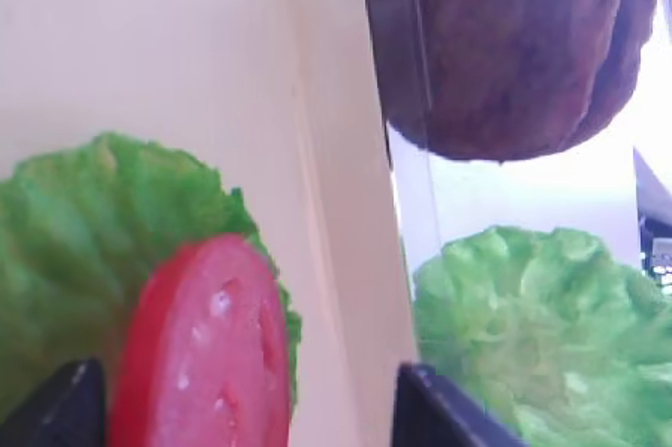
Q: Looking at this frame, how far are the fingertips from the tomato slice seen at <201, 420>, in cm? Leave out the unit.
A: 1.5
